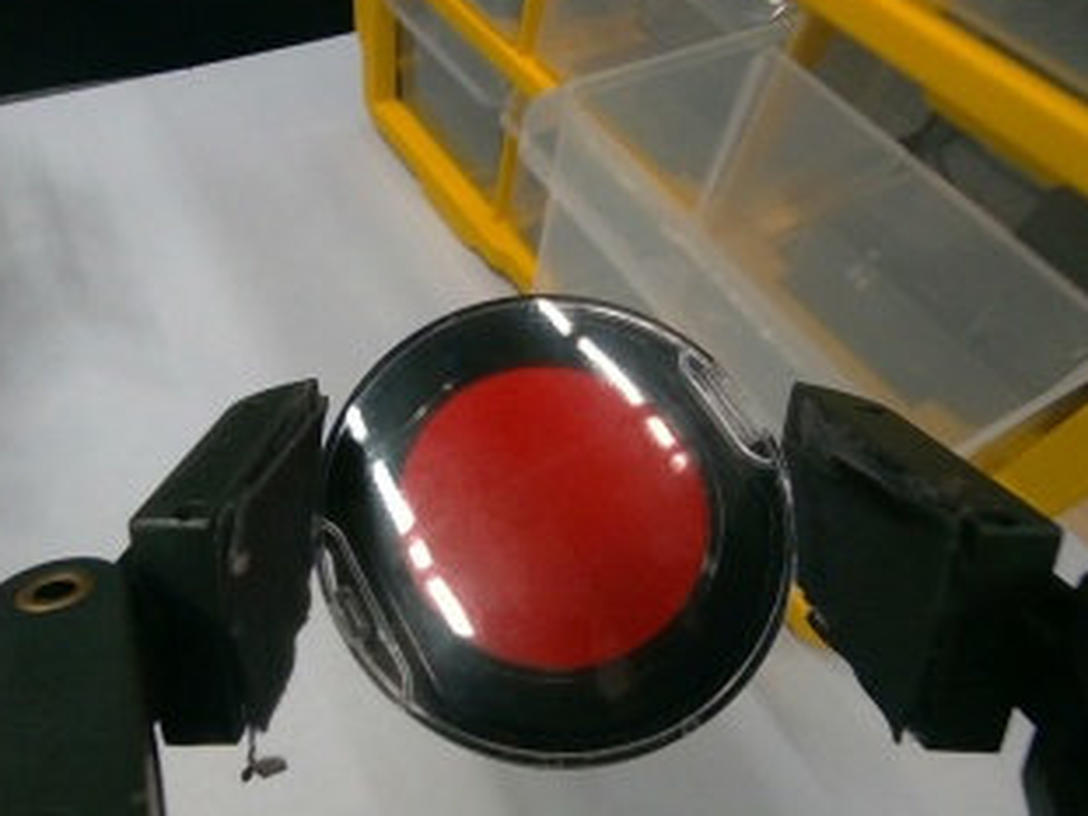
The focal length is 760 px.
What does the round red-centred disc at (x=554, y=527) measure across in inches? About 1.3 inches.
